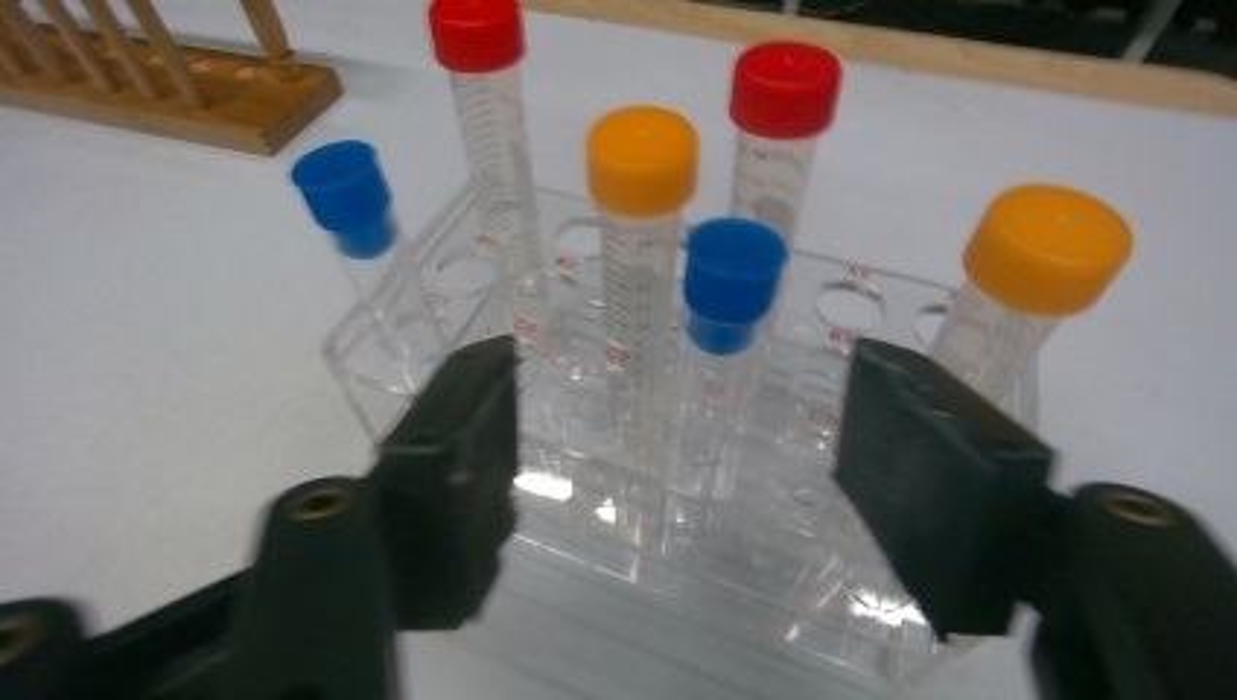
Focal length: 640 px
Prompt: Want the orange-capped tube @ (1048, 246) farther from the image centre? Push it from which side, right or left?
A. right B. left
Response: B

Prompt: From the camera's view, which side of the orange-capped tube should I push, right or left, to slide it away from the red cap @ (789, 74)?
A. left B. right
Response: A

